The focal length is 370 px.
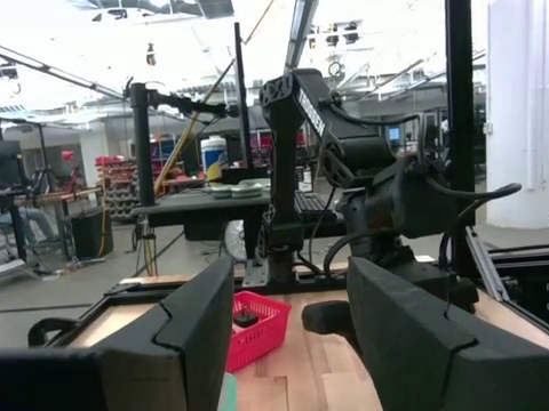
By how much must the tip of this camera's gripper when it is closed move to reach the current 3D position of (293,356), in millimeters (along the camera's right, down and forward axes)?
(20, 184, 388)

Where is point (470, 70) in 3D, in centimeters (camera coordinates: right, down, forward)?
(33.6, -23.3, 64.9)

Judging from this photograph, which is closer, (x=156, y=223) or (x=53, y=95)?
(x=156, y=223)

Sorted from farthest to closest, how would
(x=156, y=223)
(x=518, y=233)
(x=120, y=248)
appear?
(x=120, y=248), (x=518, y=233), (x=156, y=223)

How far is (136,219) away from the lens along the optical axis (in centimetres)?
109.6

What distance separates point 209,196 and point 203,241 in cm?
247.8

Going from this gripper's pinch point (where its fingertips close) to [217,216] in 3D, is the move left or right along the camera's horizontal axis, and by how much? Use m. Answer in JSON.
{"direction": "left", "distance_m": 0.170}

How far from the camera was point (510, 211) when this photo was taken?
3.337 metres

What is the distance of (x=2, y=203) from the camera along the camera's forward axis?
9.672 feet

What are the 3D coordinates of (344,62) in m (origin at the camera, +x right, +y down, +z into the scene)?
(0.803, -1.652, 4.309)

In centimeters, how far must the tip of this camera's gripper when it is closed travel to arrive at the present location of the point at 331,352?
43.6

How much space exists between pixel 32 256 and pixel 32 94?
1.958 meters

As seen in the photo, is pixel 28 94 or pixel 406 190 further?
pixel 28 94

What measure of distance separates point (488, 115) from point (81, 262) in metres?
3.826

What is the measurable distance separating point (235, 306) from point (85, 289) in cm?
253.5

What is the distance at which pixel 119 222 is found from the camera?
11.819ft

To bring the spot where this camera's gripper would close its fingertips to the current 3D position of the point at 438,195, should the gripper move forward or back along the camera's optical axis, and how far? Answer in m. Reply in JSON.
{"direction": "forward", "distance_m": 0.231}

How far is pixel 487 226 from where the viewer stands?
3489 mm

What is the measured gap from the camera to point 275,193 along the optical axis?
689mm

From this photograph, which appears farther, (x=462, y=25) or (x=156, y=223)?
(x=156, y=223)

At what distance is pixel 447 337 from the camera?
2.46 inches

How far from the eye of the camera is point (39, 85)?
404.2 centimetres

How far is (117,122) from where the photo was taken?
170.37 inches

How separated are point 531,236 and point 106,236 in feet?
12.283

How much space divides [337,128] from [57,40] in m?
4.284

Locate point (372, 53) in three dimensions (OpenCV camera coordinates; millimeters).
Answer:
(1107, -1739, 4272)

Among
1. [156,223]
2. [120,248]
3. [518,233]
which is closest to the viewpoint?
[156,223]
